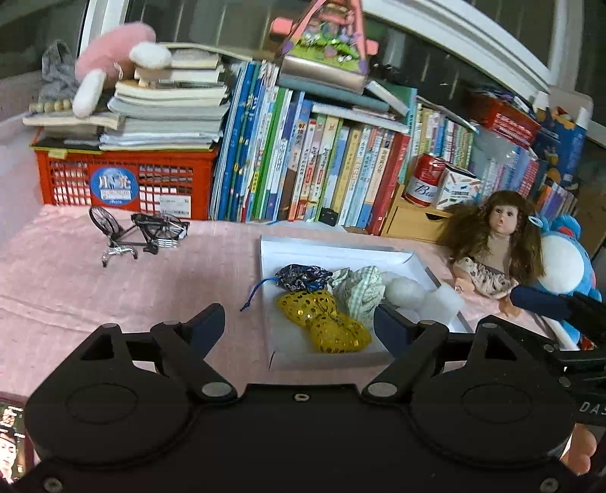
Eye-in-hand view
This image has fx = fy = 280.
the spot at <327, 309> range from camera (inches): 13
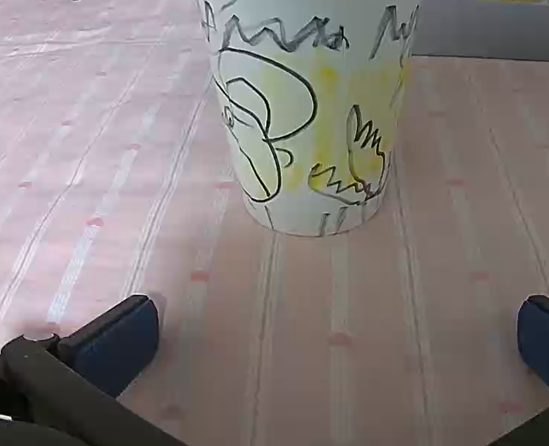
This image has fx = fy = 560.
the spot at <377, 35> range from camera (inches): 6
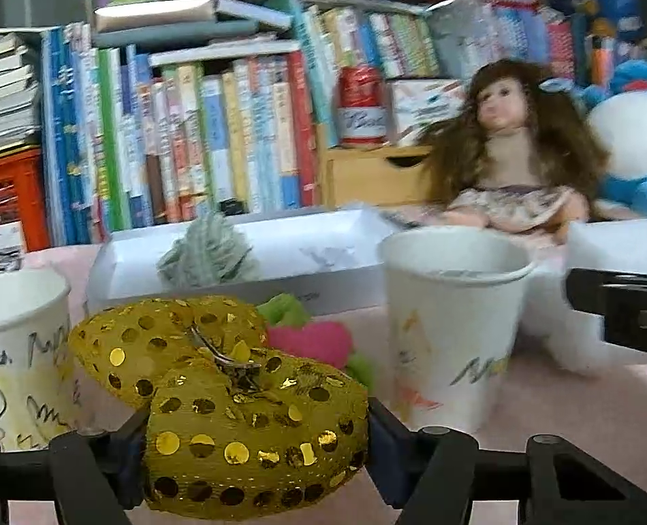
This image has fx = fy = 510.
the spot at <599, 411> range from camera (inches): 10
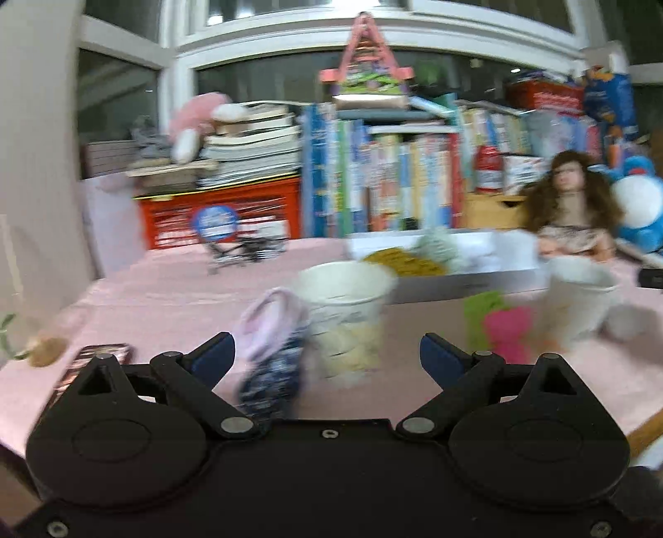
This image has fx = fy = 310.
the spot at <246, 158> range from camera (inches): 23
